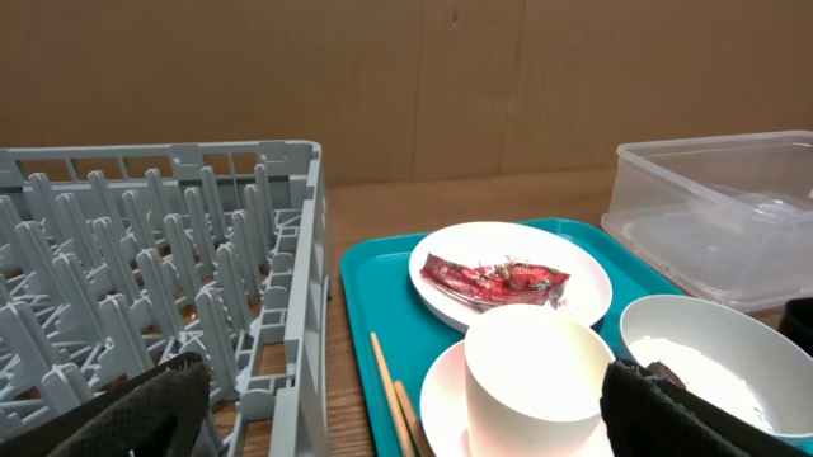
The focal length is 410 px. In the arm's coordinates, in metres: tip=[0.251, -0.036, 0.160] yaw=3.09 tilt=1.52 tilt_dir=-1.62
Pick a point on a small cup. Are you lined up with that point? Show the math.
Small cup: pixel (537, 357)
Where the gripper would land if lowered straight down: below the picture
Error right in the picture ≈ 0.071 m
Error up in the picture ≈ 0.090 m
Picture right, in the arm's axes = (cos(yaw), sin(yaw)) = (cos(3.09), sin(3.09)) = (-0.999, 0.052)
Picture up, in the arm's axes = (-sin(yaw), cos(yaw)) = (-0.052, -0.999)
Move = error right × picture right + error up × picture up = 0.071 × (-0.999, 0.052) + 0.090 × (-0.052, -0.999) = (-0.076, -0.086) m
Target = tip + move = (0.251, -0.036) + (-0.076, -0.086) = (0.175, -0.122) m
Length of the move = √((-0.076)² + (-0.086)²) = 0.115 m
Lined up (within 0.02 m)? 0.115 ≥ 0.02, so no
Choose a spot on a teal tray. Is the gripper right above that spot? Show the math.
Teal tray: pixel (388, 311)
Where the gripper would land if lowered straight down: below the picture
Error right in the picture ≈ -0.011 m
Error up in the picture ≈ 0.221 m
Picture right, in the arm's axes = (cos(yaw), sin(yaw)) = (cos(3.09), sin(3.09)) = (-0.999, 0.052)
Picture up, in the arm's axes = (-sin(yaw), cos(yaw)) = (-0.052, -0.999)
Move = error right × picture right + error up × picture up = -0.011 × (-0.999, 0.052) + 0.221 × (-0.052, -0.999) = (-0.001, -0.221) m
Target = tip + move = (0.251, -0.036) + (-0.001, -0.221) = (0.250, -0.257) m
Length of the move = √((-0.001)² + (-0.221)²) = 0.221 m
Lined up (within 0.02 m)? 0.221 ≥ 0.02, so no
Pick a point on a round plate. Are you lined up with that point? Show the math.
Round plate: pixel (475, 243)
Where the gripper would land if lowered straight down: below the picture
Error right in the picture ≈ 0.079 m
Error up in the picture ≈ 0.323 m
Picture right, in the arm's axes = (cos(yaw), sin(yaw)) = (cos(3.09), sin(3.09)) = (-0.999, 0.052)
Picture up, in the arm's axes = (-sin(yaw), cos(yaw)) = (-0.052, -0.999)
Move = error right × picture right + error up × picture up = 0.079 × (-0.999, 0.052) + 0.323 × (-0.052, -0.999) = (-0.096, -0.319) m
Target = tip + move = (0.251, -0.036) + (-0.096, -0.319) = (0.155, -0.355) m
Length of the move = √((-0.096)² + (-0.319)²) = 0.333 m
Lined up (within 0.02 m)? 0.333 ≥ 0.02, so no
